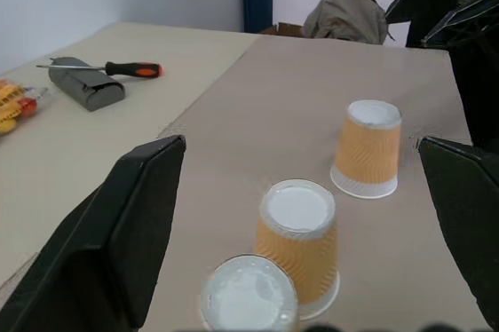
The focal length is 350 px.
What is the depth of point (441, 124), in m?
0.466
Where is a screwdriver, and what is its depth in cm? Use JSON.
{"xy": [144, 70], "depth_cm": 59.4}
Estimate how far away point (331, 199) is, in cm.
24.2
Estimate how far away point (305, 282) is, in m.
0.237
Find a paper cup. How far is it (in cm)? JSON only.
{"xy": [296, 235], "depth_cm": 22.0}
